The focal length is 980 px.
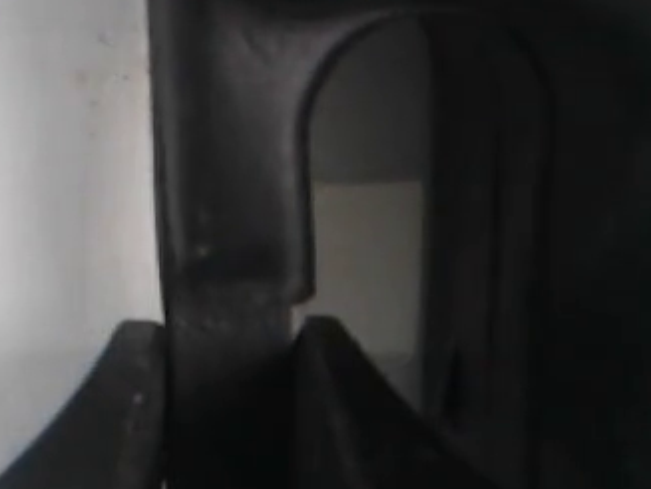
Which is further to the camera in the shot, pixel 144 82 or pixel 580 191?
pixel 144 82

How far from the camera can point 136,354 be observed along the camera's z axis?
10.4cm

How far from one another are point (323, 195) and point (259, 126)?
4.5cm

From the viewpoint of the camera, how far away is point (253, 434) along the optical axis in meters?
0.110

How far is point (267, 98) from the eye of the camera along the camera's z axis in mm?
96

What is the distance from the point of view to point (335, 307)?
0.148m

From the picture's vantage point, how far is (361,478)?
8.4cm

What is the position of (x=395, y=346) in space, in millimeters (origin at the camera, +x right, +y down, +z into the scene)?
(10, 15, 152)

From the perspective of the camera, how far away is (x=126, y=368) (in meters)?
0.101

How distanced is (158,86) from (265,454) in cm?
4.3

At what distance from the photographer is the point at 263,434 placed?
111 millimetres

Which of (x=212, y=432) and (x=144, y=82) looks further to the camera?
(x=144, y=82)

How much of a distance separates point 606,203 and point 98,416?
5.4cm

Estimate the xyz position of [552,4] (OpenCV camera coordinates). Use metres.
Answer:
(0.020, -0.021, 0.088)

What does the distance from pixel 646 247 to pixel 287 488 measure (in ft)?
0.154

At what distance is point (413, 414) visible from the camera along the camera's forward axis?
0.317ft

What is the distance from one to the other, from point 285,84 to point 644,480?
0.181 ft

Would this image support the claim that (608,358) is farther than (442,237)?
No

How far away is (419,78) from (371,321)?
0.122 ft

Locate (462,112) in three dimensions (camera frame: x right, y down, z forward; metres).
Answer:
(0.018, -0.018, 0.131)

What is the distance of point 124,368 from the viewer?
10.1cm
